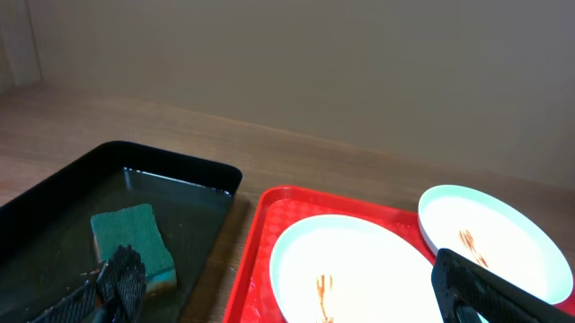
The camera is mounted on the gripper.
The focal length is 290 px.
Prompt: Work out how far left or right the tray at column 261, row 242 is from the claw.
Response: 2.9 cm to the left

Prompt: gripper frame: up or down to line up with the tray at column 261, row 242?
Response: down

